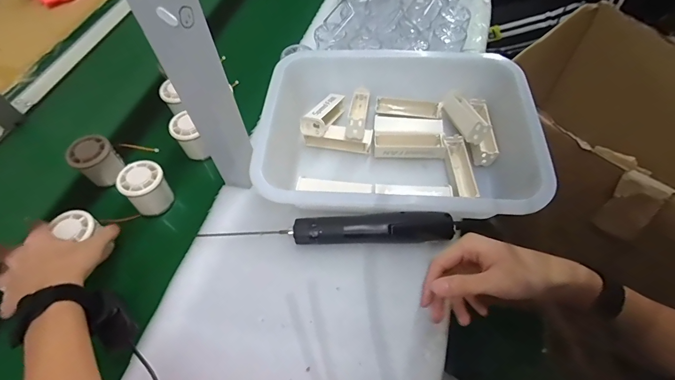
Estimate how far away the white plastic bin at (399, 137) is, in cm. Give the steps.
Opposite edges: (253, 135), (548, 149)
Actual size across the line of sight ≈ 42.0 cm
Size in the image = √((548 - 253)² + (149 - 135)²) = 295 px
Focal length ≈ 360 px
Distance from the camera = focal length × actual size / size in the image = 360 × 42.0 / 295 = 51.3 cm
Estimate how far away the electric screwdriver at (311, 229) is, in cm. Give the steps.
Opposite edges: (198, 235), (455, 232)
Actual size across the line of sight ≈ 32.6 cm
Size in the image = √((455 - 198)² + (235 - 232)²) = 257 px
Distance from the camera = focal length × actual size / size in the image = 360 × 32.6 / 257 = 45.7 cm
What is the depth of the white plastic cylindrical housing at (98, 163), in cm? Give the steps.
Opposite edges: (68, 146), (115, 181)
Actual size across the line of sight ≈ 8.7 cm
Size in the image = √((115 - 68)² + (181 - 146)²) = 59 px
Distance from the camera = focal length × actual size / size in the image = 360 × 8.7 / 59 = 53.1 cm
